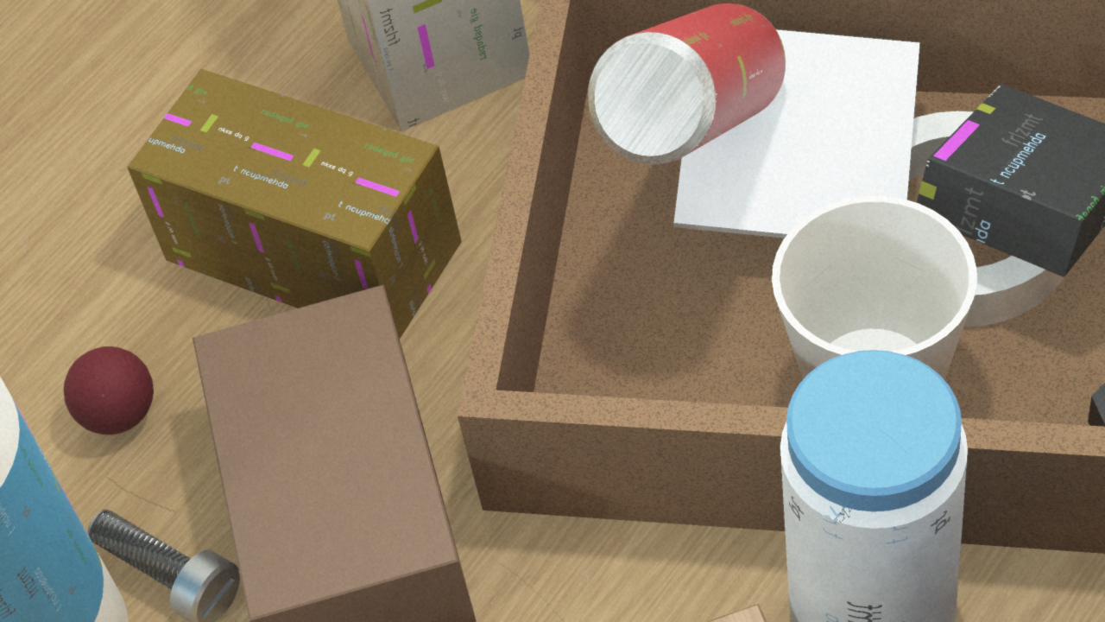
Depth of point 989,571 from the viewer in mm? 929 mm
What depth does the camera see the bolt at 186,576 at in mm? 937 mm
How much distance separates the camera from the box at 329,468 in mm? 932 mm
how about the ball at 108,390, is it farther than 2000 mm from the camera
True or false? false
